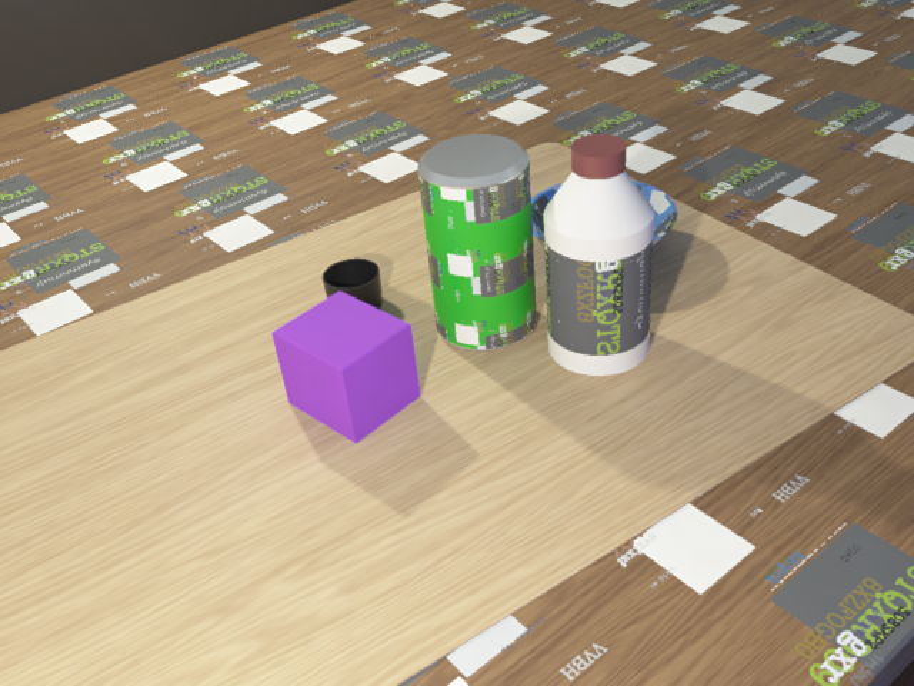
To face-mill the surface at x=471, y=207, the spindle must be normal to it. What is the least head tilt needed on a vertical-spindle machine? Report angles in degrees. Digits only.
90
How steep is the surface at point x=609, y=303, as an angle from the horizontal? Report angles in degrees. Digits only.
90
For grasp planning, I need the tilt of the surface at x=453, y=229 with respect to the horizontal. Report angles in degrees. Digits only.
90
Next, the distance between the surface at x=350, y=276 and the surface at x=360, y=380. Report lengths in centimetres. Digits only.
15.8
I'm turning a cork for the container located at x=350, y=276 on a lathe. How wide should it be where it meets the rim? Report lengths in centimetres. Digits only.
3.7
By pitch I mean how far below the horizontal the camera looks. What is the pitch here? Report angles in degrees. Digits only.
36
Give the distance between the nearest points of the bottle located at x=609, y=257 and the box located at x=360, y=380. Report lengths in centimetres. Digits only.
8.7
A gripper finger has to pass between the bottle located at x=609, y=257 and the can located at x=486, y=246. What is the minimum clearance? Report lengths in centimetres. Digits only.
1.1
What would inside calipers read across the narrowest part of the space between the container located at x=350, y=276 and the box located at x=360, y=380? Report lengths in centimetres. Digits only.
4.5
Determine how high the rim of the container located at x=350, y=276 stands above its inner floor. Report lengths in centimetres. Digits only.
1.9
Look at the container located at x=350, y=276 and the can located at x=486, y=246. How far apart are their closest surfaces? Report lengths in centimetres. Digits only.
4.4
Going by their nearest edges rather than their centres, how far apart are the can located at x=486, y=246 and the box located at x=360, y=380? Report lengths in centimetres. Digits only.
4.7
